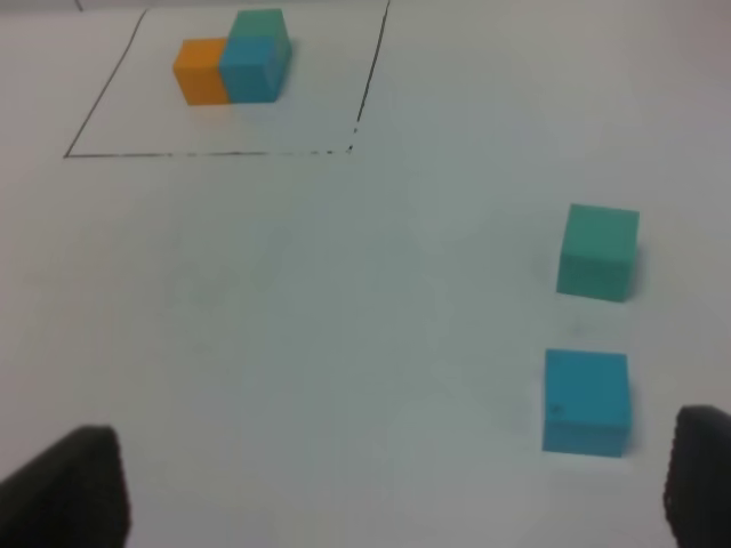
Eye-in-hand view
is the sky-blue cube at pixel (585, 400) nearer to camera compared to pixel (42, 152)
Write 1 for yes and 0 for no.
Answer:
1
Of pixel (14, 510) and pixel (249, 48), which sits deeper in the scene?
Answer:
Pixel (249, 48) is farther.
Does pixel (612, 392) appear deeper in the image than pixel (134, 125)? Write 1 for yes and 0 for no.
Answer:
0
Please tell me the depth of pixel (179, 125) as seen from the camera.
Answer:
That's 57.2 cm.
